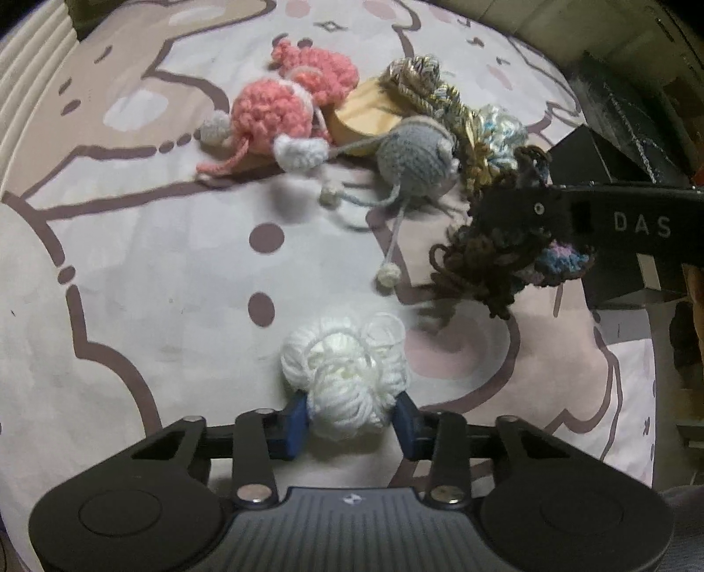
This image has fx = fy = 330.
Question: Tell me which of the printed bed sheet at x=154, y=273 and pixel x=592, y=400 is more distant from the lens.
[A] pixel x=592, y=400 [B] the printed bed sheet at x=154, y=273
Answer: [A] pixel x=592, y=400

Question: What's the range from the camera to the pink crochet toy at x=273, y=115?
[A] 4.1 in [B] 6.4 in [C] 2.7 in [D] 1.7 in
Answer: [B] 6.4 in

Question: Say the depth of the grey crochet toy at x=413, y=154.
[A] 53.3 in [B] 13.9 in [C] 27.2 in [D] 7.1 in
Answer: [D] 7.1 in

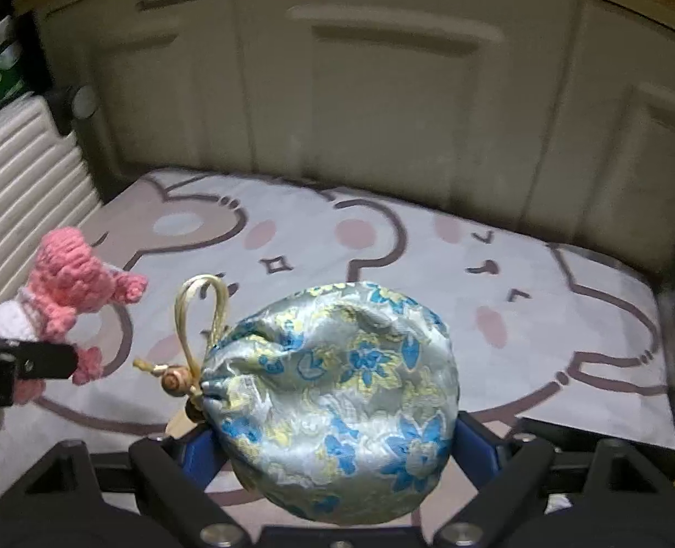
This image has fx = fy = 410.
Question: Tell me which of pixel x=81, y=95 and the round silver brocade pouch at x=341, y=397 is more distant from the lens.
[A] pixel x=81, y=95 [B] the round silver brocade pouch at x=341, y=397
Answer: [A] pixel x=81, y=95

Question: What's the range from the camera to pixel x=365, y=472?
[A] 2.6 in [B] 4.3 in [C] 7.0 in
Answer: [B] 4.3 in

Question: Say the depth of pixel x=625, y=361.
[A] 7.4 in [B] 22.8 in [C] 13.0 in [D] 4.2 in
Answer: [C] 13.0 in

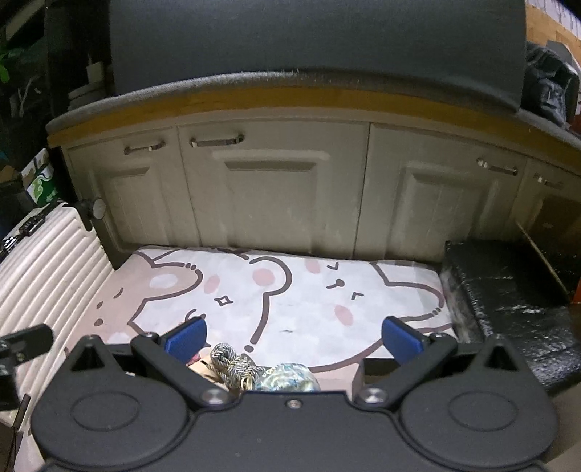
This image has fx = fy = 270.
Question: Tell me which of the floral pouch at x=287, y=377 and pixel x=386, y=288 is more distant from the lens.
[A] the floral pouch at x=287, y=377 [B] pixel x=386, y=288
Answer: [B] pixel x=386, y=288

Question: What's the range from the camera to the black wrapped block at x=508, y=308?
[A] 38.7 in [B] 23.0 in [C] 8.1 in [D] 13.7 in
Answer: [D] 13.7 in

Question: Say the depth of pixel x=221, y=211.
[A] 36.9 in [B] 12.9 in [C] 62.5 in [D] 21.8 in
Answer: [D] 21.8 in

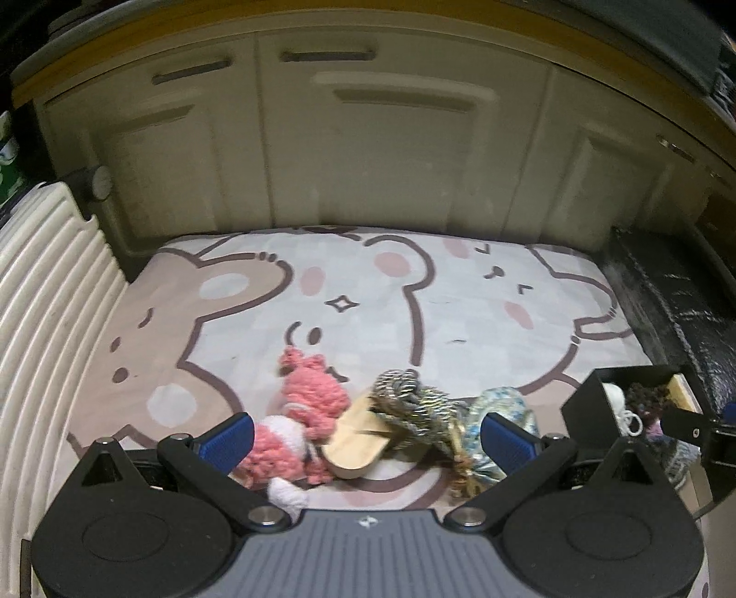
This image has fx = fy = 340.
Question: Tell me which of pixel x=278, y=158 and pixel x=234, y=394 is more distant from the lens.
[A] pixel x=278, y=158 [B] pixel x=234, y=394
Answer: [A] pixel x=278, y=158

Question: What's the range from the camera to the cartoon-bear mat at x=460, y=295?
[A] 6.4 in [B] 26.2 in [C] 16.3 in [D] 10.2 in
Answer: [C] 16.3 in

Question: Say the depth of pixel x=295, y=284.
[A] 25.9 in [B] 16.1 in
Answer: [B] 16.1 in

